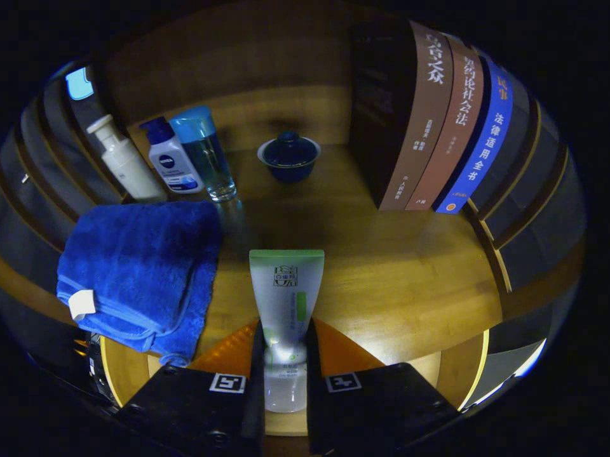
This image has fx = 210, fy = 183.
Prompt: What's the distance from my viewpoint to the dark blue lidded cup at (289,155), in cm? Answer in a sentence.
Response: The dark blue lidded cup at (289,155) sits 21.7 centimeters from the camera.

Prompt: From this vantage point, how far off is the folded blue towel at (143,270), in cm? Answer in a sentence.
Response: In this image, the depth of the folded blue towel at (143,270) is roughly 12.3 centimeters.

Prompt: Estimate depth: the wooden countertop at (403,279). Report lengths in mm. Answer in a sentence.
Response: Measured from the camera, the wooden countertop at (403,279) is 182 millimeters away.

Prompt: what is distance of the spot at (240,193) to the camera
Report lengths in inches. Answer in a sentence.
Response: The camera sees the spot at (240,193) at a depth of 10.0 inches.

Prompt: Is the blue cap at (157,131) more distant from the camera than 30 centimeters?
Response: no

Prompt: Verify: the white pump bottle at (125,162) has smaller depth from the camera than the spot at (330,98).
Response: yes

